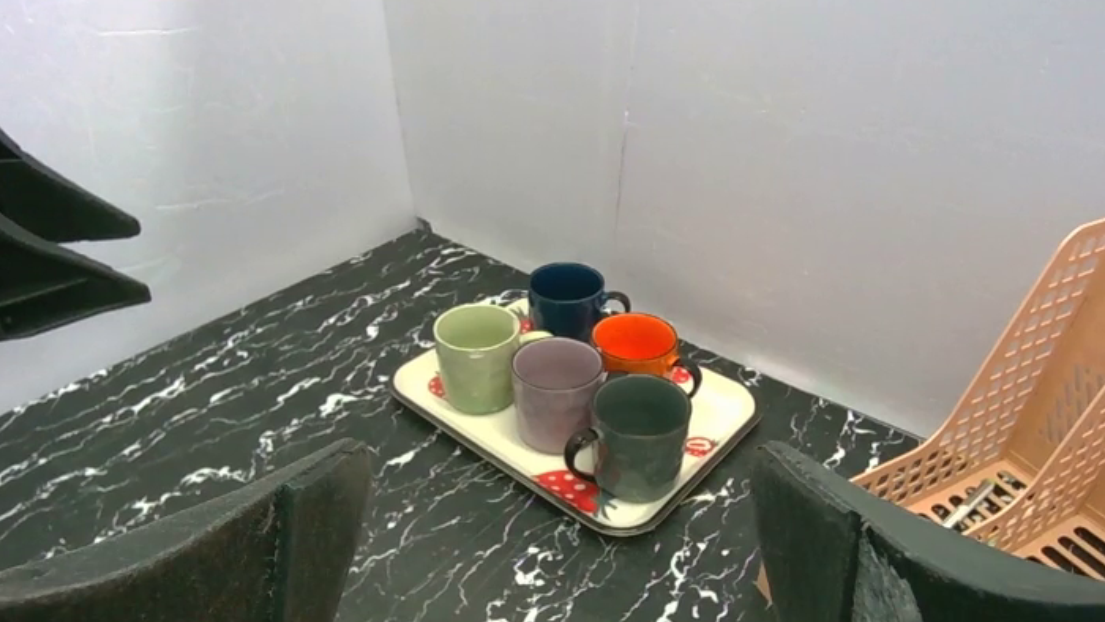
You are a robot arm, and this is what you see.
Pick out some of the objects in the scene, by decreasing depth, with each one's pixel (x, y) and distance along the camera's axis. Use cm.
- dark blue mug: [565, 299]; 81.9 cm
- light green mug: [477, 344]; 74.5 cm
- white serving tray: [723, 409]; 73.2 cm
- orange mug: [636, 343]; 71.2 cm
- purple mug: [556, 381]; 68.3 cm
- dark gray mug: [640, 425]; 64.1 cm

